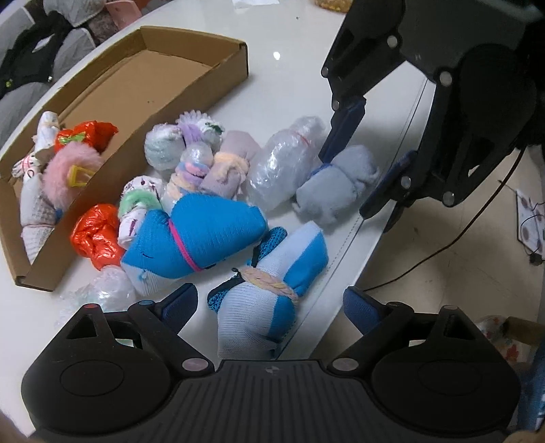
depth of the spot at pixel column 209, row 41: 0.208 metres
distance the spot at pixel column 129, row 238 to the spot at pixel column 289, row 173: 0.099 metres
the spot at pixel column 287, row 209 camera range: 0.165 metres
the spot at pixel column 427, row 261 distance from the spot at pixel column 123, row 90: 0.979 metres
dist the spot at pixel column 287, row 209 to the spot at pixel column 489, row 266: 1.133 metres
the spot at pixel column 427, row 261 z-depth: 0.815 metres
